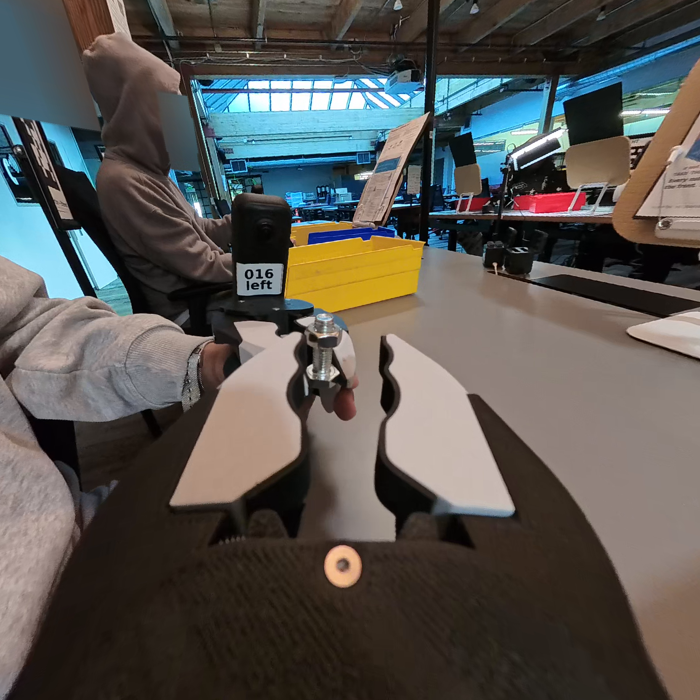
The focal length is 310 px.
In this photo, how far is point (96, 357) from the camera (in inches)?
11.91

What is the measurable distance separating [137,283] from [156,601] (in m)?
1.197

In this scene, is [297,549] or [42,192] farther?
[42,192]

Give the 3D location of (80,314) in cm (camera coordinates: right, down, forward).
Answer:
(-28.4, -3.6, 31.8)

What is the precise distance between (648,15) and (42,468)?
841.3 cm

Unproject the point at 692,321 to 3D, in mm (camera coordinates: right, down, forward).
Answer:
(471, -38, 431)

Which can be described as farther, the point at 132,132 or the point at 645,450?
the point at 132,132

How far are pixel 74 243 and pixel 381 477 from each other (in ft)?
17.089

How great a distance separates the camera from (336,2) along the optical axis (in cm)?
427.4

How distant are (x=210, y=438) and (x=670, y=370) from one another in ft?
1.522

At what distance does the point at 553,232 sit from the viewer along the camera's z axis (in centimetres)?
200.8

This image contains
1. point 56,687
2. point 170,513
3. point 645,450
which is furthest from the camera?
point 645,450

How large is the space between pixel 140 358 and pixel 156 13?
5.687m

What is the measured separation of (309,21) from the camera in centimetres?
458.1

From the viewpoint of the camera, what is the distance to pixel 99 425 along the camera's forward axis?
146.1 cm

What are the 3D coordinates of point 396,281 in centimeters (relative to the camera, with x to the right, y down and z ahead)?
(9.4, -13.6, 62.3)

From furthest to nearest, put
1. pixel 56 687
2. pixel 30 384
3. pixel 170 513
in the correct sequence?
pixel 30 384
pixel 170 513
pixel 56 687

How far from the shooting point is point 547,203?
2.102 meters

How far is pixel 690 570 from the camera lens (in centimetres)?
16.8

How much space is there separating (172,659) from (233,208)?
0.797ft

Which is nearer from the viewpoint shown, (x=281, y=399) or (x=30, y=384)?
(x=281, y=399)

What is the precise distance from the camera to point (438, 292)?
0.666 metres

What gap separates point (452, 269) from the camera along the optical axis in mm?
842
